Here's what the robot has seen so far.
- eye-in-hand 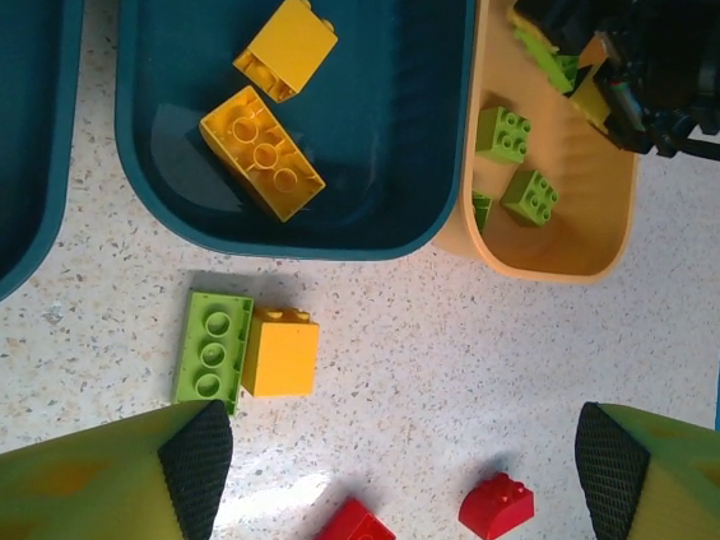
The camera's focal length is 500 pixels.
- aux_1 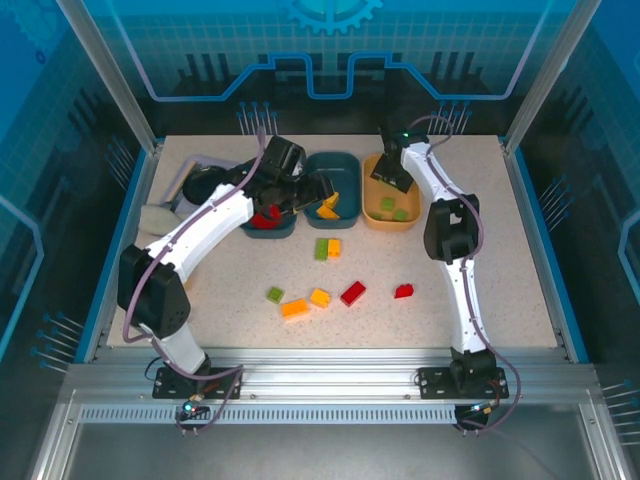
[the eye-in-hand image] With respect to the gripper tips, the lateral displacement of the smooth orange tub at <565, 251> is five inches to the right.
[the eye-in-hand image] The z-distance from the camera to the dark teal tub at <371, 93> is twelve inches.
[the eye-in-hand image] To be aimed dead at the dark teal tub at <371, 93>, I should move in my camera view up.
